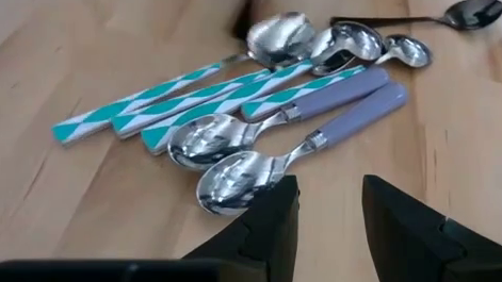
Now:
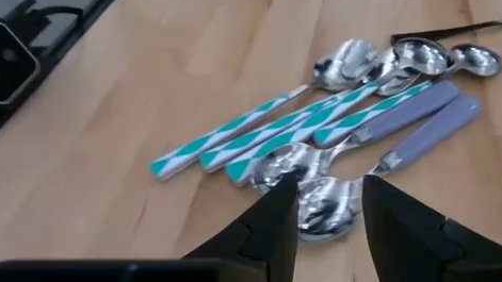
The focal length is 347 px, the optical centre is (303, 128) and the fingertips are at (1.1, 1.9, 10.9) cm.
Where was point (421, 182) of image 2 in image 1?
[346, 163]
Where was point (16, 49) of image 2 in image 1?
out of view
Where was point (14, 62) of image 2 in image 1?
out of view
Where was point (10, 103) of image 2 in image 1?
out of view
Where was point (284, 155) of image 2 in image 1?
[205, 125]
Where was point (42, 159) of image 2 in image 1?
out of view
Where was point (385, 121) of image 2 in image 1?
[315, 100]
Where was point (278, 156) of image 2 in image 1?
[199, 126]
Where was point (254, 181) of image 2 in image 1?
[170, 149]
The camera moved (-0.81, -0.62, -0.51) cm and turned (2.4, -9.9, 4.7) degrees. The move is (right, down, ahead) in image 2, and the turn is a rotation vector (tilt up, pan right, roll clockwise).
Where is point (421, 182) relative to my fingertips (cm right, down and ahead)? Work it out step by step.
In image 1: (346, 163)
Lens distortion: small
Without the rotation = (346, 163) rotated by (-2.4, 9.9, -4.7) degrees = (413, 173)
Disparity in y = 173 - 182 = -9 px, too small to triangulate
Depth ≈ 21.1 cm
Right of the camera = (x - centre x) · depth / focal length = (421 - 303) · 21.1 / 347 = 7.2 cm
Down from the camera = (y - centre y) · depth / focal length = (182 - 128) · 21.1 / 347 = 3.3 cm
Offset = (right, down, depth) - fingertips = (7.2, 3.3, 21.1) - (1.1, 1.9, 10.9) = (6.1, 1.4, 10.2) cm
Is that point where the fingertips would close? no
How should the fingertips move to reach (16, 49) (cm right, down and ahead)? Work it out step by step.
In image 1: out of view, so can't triangulate
Depth ≈ 24.1 cm
Right of the camera ≈ -20.2 cm
Down from the camera ≈ -5.6 cm
Offset = (right, down, depth) - fingertips = (-20.2, -5.6, 24.1) - (1.1, 1.9, 10.9) = (-21.3, -7.5, 13.2) cm
Is that point where the fingertips would close? no
